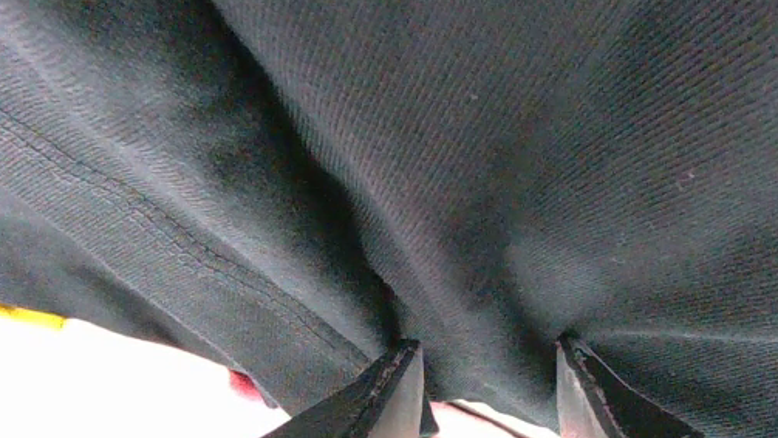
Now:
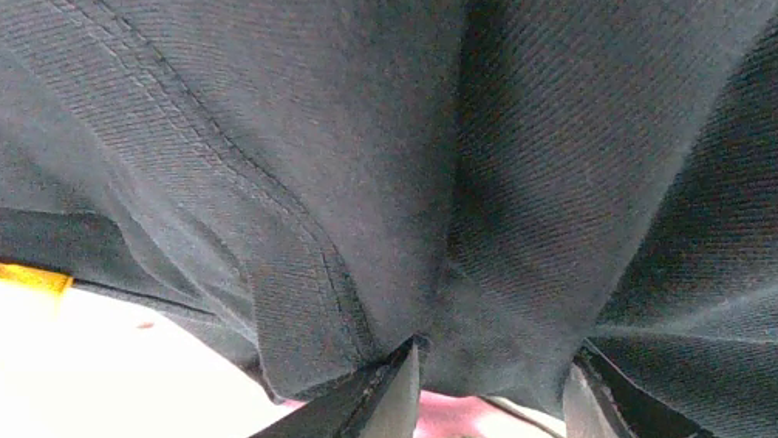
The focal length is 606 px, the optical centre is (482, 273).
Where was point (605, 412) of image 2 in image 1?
on the gripper
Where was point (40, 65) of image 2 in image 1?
out of view
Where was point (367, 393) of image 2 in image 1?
on the gripper
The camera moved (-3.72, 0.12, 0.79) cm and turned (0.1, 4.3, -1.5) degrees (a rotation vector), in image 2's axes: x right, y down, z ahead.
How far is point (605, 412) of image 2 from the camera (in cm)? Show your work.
Match in image 1: it moves with the camera, so can't triangulate
Depth by eye ~ 9.6 cm
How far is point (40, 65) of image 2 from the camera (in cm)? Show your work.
Match in image 1: out of view, so can't triangulate
Depth by eye ~ 9.0 cm
